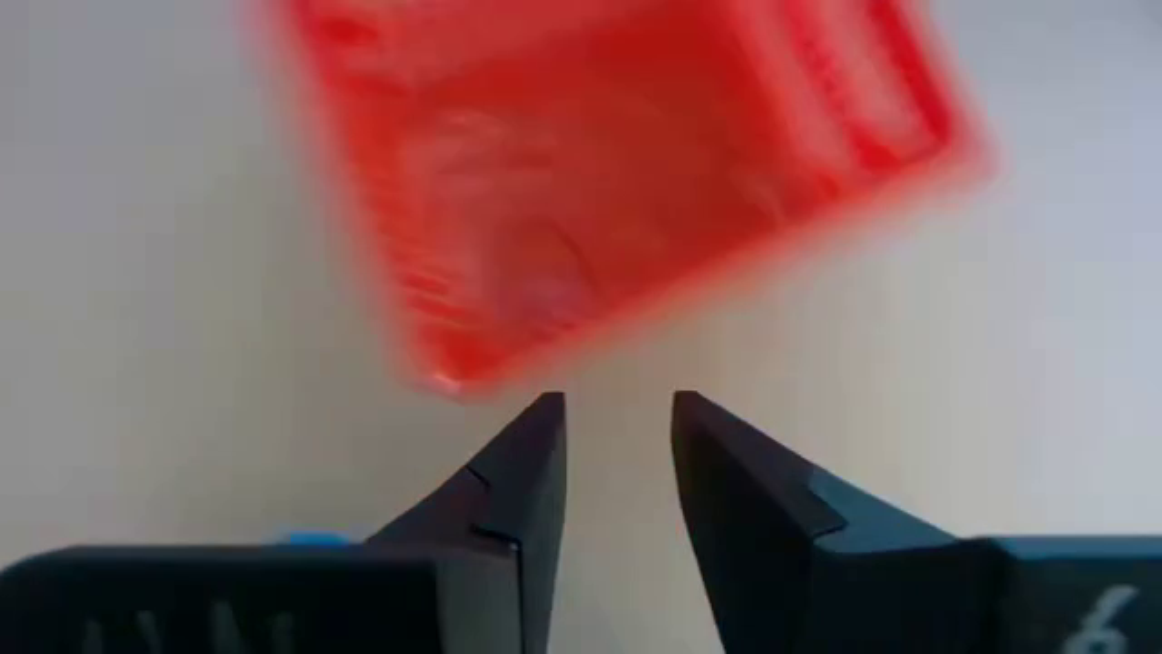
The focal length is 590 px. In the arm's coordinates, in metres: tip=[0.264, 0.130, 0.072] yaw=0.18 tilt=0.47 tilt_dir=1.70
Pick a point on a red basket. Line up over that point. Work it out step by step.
Red basket: pixel (594, 144)
Spot straight below the gripper: (604, 413)
Gap right in the image ≈ -0.003 m
Gap up in the image ≈ 0.091 m
Image right, in the arm's axes = (cos(yaw), sin(yaw)) = (cos(0.18), sin(0.18)) = (0.984, 0.179)
Image up, in the arm's axes = (-sin(yaw), cos(yaw)) = (-0.179, 0.984)
Move = gap right × image right + gap up × image up = -0.003 × (0.984, 0.179) + 0.091 × (-0.179, 0.984) = (-0.019, 0.089) m
New position = tip + move = (0.264, 0.130) + (-0.019, 0.089) = (0.245, 0.219) m
Distance to move = √((-0.019)² + 0.089²) = 0.091 m
Lined up before moving (within 0.02 m)? 0.091 ≥ 0.02, so no
